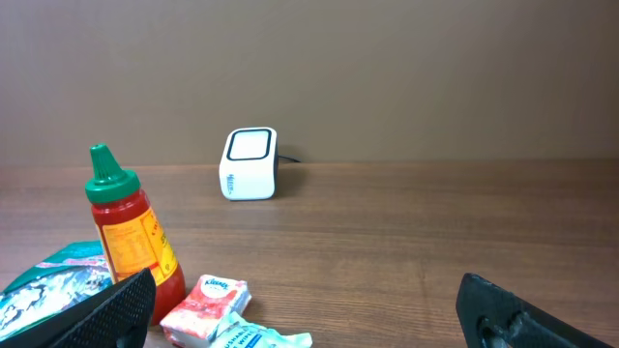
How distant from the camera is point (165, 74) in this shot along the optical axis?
59.4cm

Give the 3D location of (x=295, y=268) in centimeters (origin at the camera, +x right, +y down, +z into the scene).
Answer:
(-1.3, 11.1, 36.6)

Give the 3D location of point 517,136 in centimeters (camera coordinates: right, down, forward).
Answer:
(38.0, -6.5, 56.0)

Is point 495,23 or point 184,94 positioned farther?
point 184,94

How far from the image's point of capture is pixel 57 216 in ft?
1.708

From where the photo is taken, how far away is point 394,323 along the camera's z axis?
0.291m

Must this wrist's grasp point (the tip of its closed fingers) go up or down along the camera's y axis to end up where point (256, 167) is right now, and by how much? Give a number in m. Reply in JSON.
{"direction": "up", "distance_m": 0.043}

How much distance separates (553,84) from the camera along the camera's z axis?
51.3cm

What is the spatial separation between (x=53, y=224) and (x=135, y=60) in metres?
0.320

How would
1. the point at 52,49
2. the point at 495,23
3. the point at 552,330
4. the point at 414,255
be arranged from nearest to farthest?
the point at 552,330 → the point at 414,255 → the point at 495,23 → the point at 52,49

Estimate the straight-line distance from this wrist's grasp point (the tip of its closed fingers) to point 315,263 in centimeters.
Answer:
28.7

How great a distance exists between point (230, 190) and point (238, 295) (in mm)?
233

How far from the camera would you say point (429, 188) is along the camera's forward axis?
511 mm

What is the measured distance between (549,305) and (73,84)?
0.837 metres

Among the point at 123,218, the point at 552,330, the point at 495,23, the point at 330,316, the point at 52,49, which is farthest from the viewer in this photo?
the point at 52,49

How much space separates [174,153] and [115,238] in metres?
0.439

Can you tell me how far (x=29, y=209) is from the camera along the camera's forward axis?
21.63 inches

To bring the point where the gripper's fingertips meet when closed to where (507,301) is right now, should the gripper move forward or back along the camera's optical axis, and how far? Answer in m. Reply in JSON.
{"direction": "back", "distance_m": 0.021}

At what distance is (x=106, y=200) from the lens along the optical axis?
24.9 cm

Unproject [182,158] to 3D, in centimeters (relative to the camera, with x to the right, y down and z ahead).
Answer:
(-26.7, -3.2, 67.4)

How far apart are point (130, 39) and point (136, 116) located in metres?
0.150

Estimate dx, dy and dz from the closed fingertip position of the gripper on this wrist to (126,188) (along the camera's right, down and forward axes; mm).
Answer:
(-147, -22, 160)

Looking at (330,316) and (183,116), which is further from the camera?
(183,116)

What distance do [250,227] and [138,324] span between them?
1.199 feet

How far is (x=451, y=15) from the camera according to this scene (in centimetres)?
48.8

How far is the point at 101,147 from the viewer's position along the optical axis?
248 mm

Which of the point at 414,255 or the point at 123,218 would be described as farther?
the point at 414,255
